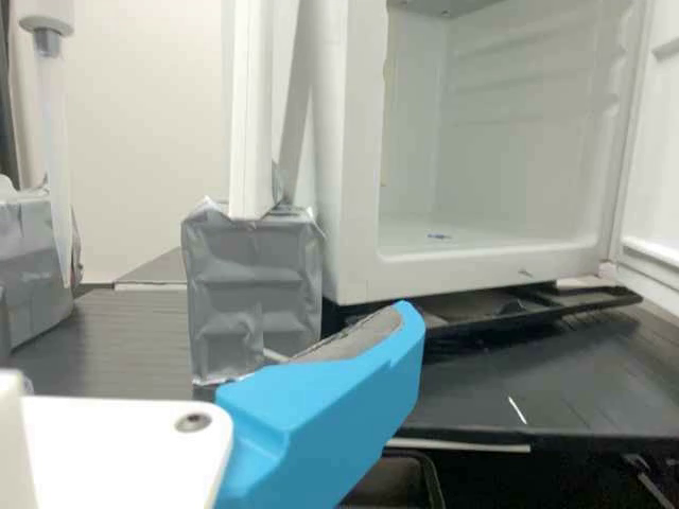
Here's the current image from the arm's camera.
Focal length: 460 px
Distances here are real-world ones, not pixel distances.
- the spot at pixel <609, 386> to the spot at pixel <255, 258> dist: 260 mm
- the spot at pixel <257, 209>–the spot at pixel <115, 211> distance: 1002 mm
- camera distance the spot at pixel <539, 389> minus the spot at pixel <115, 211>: -840 mm
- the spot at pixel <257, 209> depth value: 297 mm
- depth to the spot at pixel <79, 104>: 1111 mm
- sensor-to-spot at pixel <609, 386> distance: 325 mm
